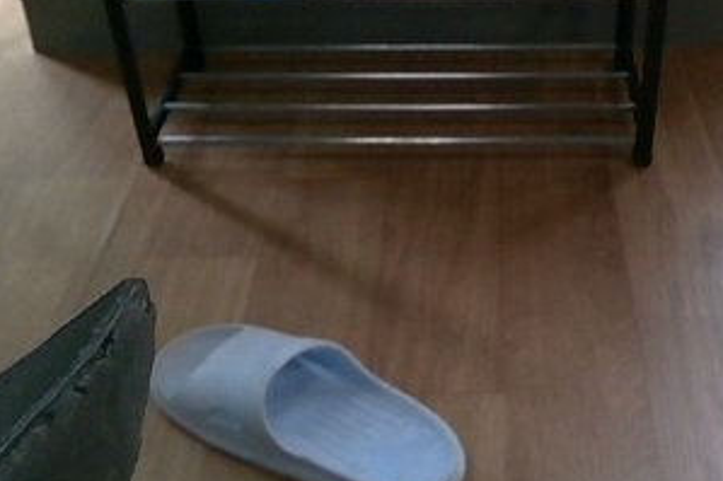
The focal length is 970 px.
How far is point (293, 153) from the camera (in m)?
0.967
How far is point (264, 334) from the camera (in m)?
0.720
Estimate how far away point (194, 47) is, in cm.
110.8
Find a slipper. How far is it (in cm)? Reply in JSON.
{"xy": [286, 402], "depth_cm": 68.8}
